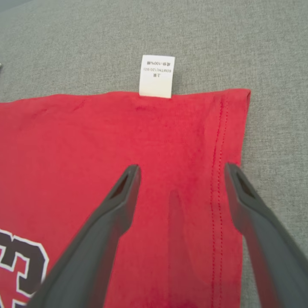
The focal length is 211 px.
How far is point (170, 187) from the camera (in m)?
0.153
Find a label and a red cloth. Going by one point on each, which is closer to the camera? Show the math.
Label: pixel (156, 76), depth ≈ 16.4 cm
Red cloth: pixel (71, 137), depth ≈ 18.6 cm
Comparison: 16.4 < 18.6
Answer: label
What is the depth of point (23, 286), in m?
0.162
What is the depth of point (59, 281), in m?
0.055
